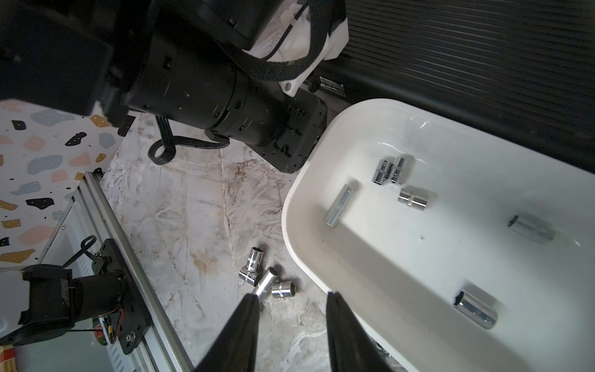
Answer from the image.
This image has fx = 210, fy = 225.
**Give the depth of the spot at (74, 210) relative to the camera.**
around 508 millimeters

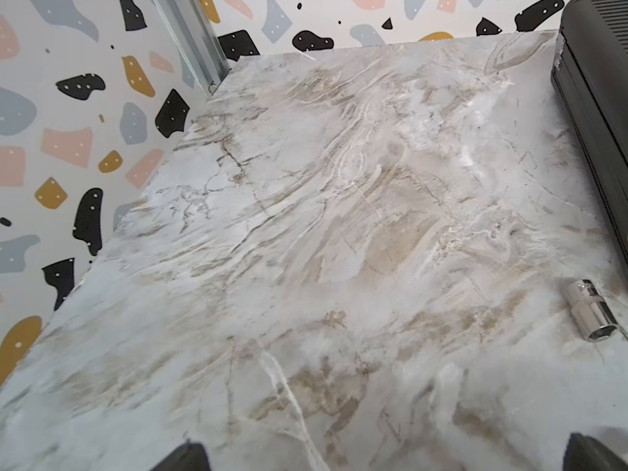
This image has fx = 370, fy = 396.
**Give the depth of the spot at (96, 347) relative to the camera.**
around 247 millimeters

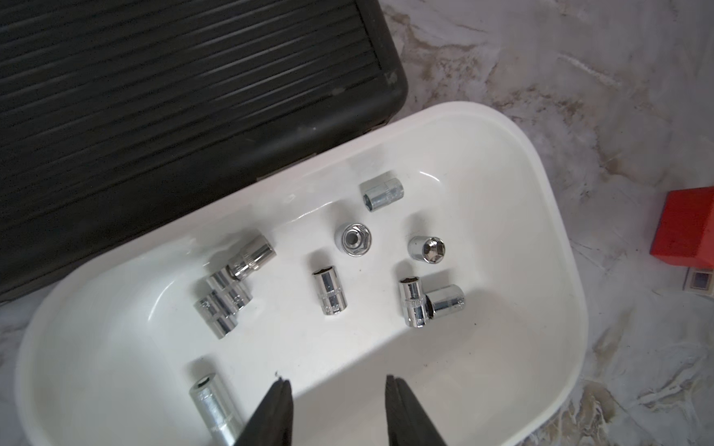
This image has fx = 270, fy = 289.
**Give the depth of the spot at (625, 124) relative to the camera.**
around 245 millimeters

